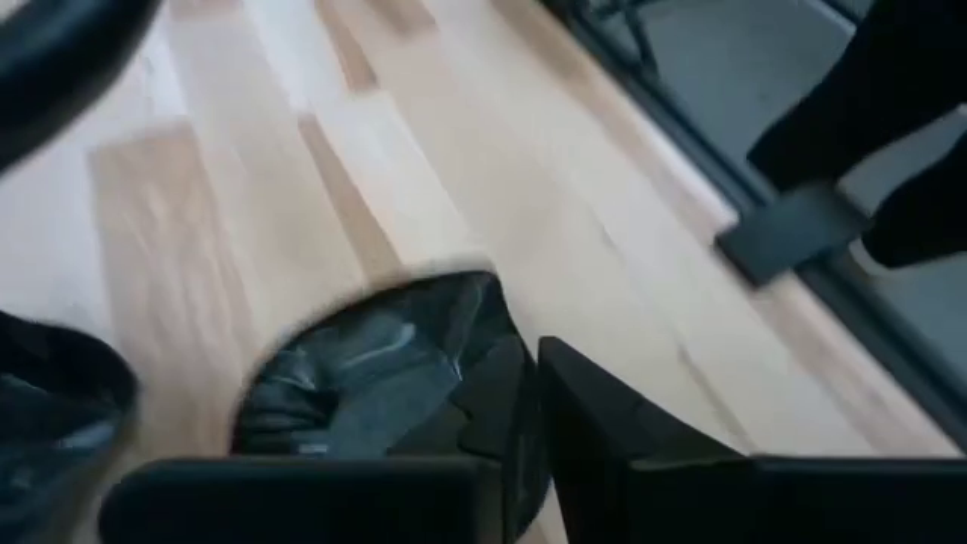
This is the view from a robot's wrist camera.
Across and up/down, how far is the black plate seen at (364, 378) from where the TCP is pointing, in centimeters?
4.7 cm to the left, 2.3 cm down.
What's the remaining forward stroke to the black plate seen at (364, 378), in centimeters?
3.1 cm.
